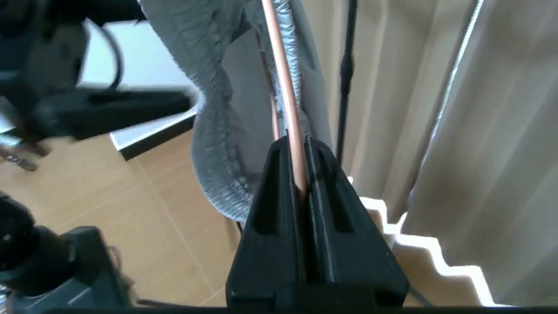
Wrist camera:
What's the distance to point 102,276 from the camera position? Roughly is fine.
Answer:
Point 102,276 appears at a camera distance of 43 centimetres.
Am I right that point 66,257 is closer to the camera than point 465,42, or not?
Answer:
Yep
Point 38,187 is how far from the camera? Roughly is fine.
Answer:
The z-distance from the camera to point 38,187 is 168 centimetres.
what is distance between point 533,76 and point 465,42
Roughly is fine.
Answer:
As the crow flies, point 533,76 to point 465,42 is 15 centimetres.
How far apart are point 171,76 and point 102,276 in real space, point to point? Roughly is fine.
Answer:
In the real scene, point 171,76 and point 102,276 are separated by 145 centimetres, point to point.
